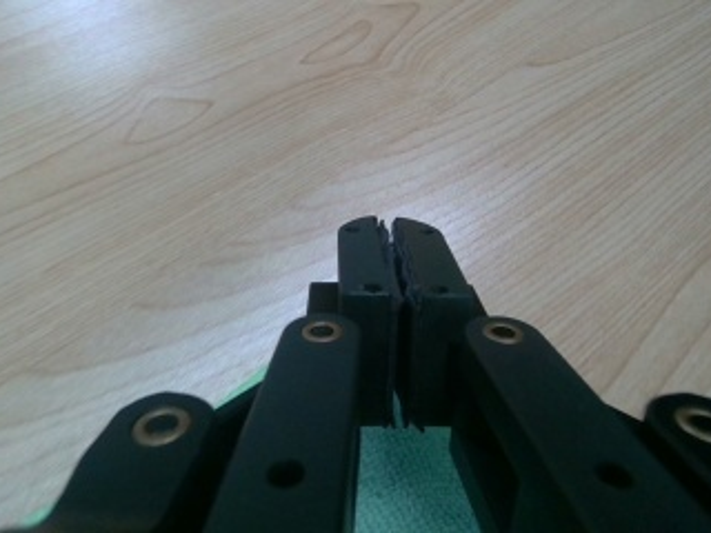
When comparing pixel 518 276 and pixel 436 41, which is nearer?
pixel 518 276

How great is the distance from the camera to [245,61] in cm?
17.4

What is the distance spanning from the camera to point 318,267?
0.14 metres

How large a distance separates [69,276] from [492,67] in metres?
0.17

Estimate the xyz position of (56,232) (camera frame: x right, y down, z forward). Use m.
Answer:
(-0.086, -0.010, 0.137)

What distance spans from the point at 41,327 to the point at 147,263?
0.03 metres

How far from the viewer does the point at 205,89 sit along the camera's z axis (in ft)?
0.55

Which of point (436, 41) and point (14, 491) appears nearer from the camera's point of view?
point (14, 491)

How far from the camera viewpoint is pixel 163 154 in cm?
15.3

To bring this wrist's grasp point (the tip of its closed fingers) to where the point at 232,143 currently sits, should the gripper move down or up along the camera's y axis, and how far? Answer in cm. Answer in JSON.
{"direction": "up", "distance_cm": 4.3}

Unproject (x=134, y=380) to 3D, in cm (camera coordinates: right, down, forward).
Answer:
(-5.7, 2.9, 12.4)

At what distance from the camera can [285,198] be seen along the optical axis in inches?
6.00

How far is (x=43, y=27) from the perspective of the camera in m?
0.17

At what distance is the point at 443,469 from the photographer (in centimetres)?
12.4

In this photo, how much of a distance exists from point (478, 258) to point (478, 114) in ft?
0.20

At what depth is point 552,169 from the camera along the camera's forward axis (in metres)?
0.17

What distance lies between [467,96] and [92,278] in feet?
0.47

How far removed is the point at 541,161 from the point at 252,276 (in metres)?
0.11

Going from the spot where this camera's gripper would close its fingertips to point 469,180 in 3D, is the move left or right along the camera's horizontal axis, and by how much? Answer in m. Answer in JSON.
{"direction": "right", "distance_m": 0.030}

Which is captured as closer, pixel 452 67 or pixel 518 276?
pixel 518 276

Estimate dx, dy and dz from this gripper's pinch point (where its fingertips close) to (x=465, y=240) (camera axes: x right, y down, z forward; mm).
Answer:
(26, -10, 43)

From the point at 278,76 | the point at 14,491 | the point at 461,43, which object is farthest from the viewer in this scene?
the point at 461,43

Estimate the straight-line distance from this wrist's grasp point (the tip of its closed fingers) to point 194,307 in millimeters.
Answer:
59

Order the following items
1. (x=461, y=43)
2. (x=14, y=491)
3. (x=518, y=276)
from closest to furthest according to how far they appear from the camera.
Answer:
1. (x=14, y=491)
2. (x=518, y=276)
3. (x=461, y=43)

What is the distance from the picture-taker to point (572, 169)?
0.17m

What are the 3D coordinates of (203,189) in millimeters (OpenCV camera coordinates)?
(-47, -24, 150)
